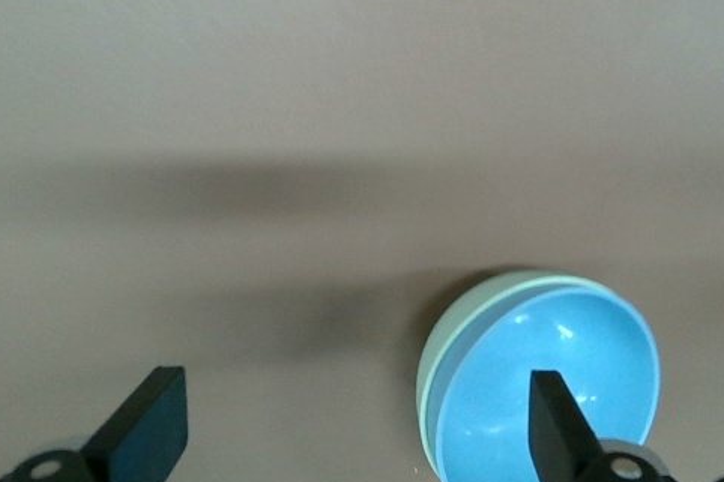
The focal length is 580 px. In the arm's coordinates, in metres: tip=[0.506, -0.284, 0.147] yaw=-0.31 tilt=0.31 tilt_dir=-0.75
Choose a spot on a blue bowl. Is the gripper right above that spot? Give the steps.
Blue bowl: at (591, 355)
Going straight down, the gripper lands at: (296, 220)
Gap right in the picture ≈ 0.166 m
Gap up in the picture ≈ -0.095 m
Picture right, in the arm's axes = (cos(yaw), sin(yaw)) = (cos(-0.31), sin(-0.31)) = (0.952, -0.305)
Picture up, in the arm's axes = (-sin(yaw), cos(yaw)) = (0.305, 0.952)
Move = gap right * picture right + gap up * picture up = 0.166 * (0.952, -0.305) + (-0.095) * (0.305, 0.952) = (0.129, -0.141) m
Goal = tip + move = (0.506, -0.284) + (0.129, -0.141) = (0.635, -0.425) m
Length of the move = sqrt(0.129^2 + (-0.141)^2) = 0.191 m
Lined up (within 0.02 m)? 0.191 >= 0.02, so no
